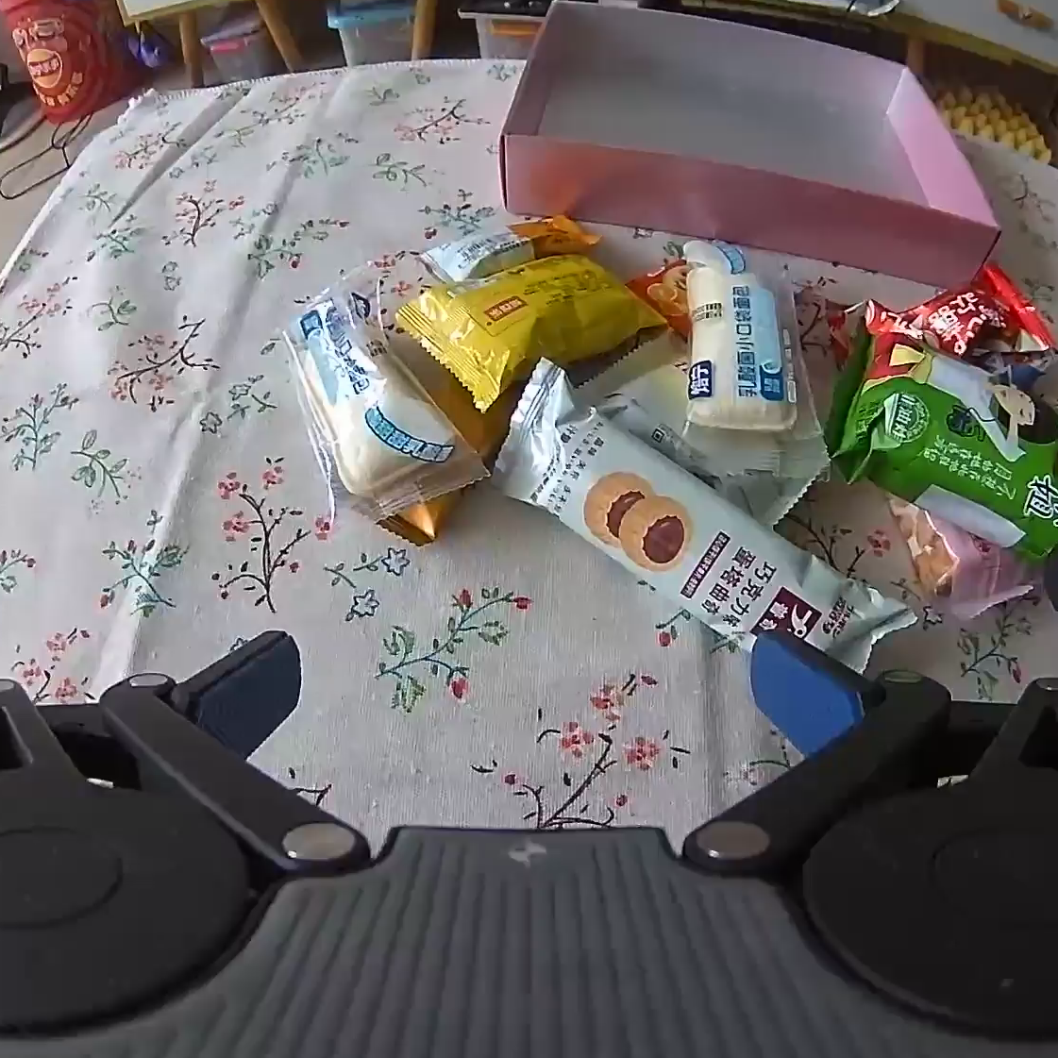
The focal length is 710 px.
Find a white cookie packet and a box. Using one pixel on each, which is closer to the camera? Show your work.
White cookie packet: pixel (386, 450), depth ≈ 22.4 cm
Box: pixel (643, 118), depth ≈ 38.3 cm
Compare the depths: 22.4 < 38.3
Closer: white cookie packet
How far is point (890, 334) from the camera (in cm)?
21.1
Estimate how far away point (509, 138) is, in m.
0.29
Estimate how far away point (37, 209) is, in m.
0.95
